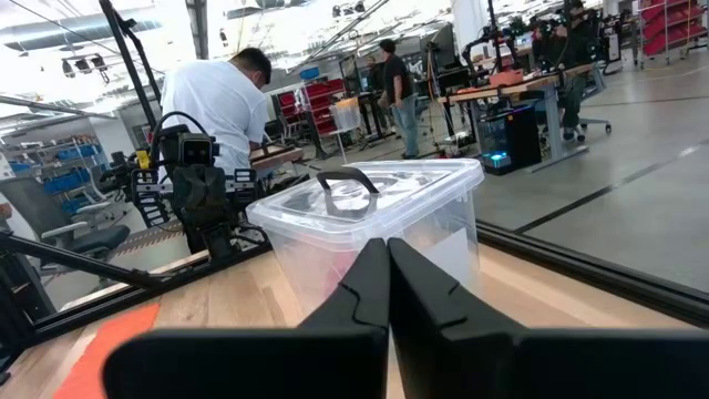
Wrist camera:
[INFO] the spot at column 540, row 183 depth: 2806 mm
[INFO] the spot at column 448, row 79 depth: 3872 mm
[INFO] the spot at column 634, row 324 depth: 316 mm
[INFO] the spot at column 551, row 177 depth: 2837 mm
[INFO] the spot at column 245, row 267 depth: 679 mm
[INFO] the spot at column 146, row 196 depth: 537 mm
